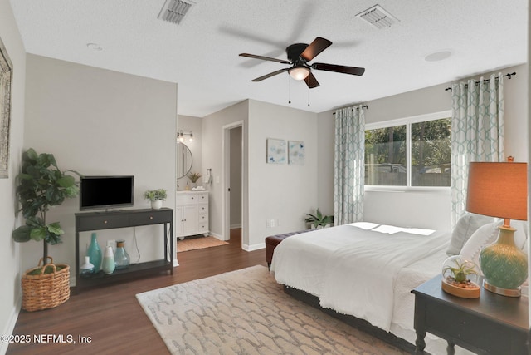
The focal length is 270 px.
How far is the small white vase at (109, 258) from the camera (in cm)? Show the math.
Endpoints: (111, 246), (107, 274)
Physical size ≈ 33.0 cm
Size in pixels = √((111 - 107)² + (274 - 246)²) = 28 px
Distance = focal length × physical size / size in pixels = 270 × 33.0 / 28 = 318.2 cm
